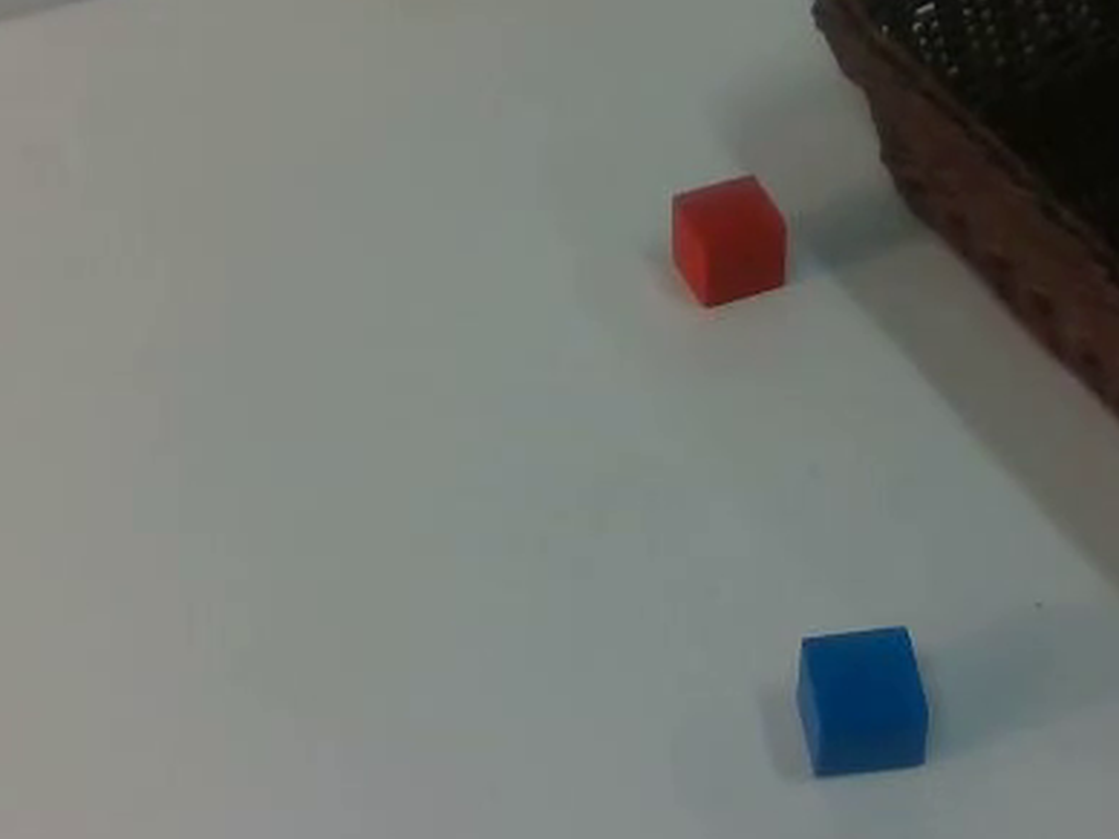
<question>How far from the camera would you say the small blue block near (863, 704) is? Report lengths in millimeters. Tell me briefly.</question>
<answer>The depth of the small blue block near (863, 704) is 447 mm.</answer>
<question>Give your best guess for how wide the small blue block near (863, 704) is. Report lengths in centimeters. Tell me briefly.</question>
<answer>The width of the small blue block near (863, 704) is 3.2 cm.</answer>
